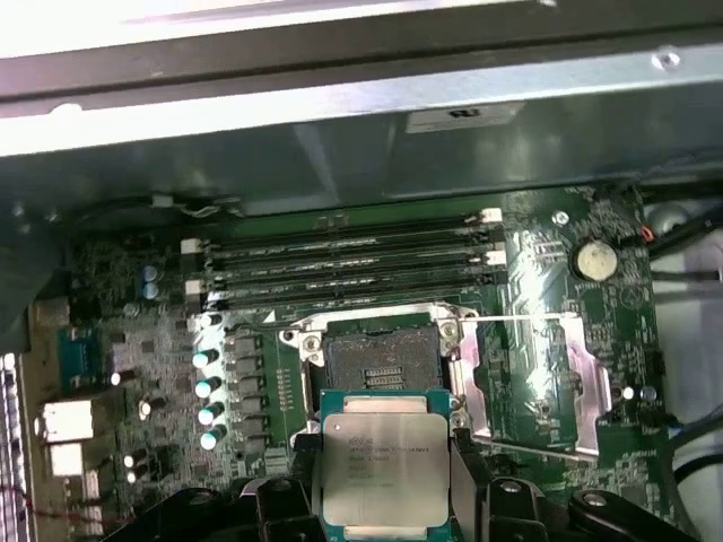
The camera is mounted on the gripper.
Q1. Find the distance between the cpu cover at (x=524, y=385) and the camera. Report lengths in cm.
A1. 23.0

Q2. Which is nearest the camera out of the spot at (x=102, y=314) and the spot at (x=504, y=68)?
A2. spot at (x=504, y=68)

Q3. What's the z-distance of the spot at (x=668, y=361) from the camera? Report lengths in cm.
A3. 24.3

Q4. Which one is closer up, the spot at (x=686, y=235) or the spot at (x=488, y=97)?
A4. spot at (x=488, y=97)

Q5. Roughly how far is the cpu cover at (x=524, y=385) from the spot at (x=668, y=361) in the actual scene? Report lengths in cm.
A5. 8.5

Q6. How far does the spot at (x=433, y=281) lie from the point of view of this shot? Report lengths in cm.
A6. 22.8

